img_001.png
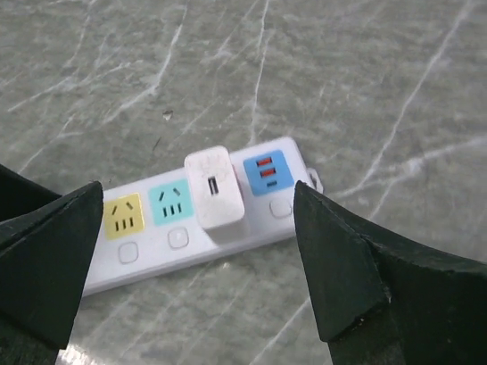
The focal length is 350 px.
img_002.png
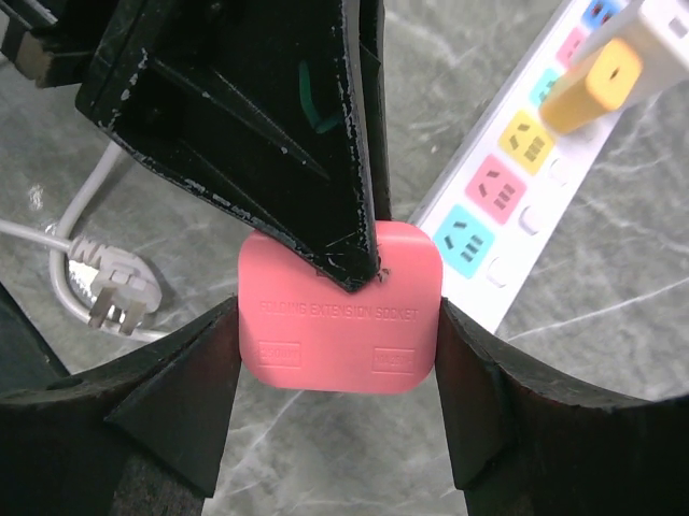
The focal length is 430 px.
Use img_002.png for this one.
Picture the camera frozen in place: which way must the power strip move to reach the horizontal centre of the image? left
